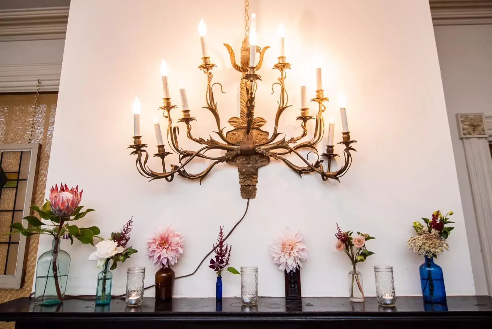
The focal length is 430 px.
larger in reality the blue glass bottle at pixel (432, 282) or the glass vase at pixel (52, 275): the glass vase
